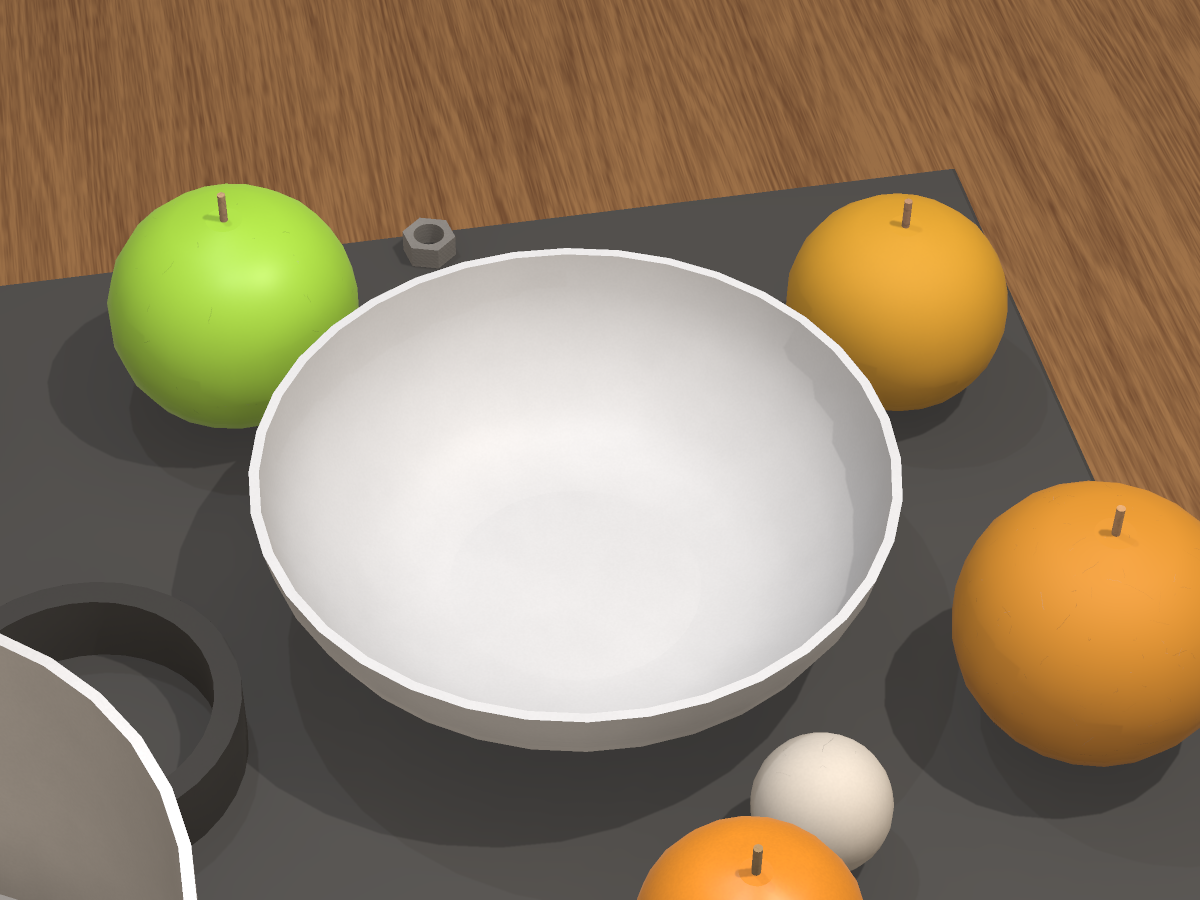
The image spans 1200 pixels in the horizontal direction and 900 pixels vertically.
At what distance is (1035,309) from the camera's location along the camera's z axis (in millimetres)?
1961

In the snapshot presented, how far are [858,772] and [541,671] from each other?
11.3cm

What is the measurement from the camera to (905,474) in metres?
0.872

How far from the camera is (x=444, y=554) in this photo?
0.839m

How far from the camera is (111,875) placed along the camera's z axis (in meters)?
0.710

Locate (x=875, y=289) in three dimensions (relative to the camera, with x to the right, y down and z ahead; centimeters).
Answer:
(8.6, -5.0, 84.6)

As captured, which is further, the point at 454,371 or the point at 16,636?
the point at 454,371

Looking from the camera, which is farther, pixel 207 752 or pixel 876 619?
pixel 876 619

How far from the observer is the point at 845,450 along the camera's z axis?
82.8 cm

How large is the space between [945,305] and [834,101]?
4.268 feet

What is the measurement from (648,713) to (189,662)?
0.496 ft

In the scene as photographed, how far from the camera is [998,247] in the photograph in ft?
6.587

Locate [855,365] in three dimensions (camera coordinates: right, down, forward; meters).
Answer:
(0.078, -0.026, 0.826)

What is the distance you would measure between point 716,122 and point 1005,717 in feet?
4.532

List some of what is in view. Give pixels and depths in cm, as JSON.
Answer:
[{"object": "ball", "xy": [827, 793], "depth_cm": 73.6}, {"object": "bowl", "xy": [575, 496], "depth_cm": 85.8}]

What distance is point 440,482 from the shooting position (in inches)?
33.68

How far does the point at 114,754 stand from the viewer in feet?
2.172
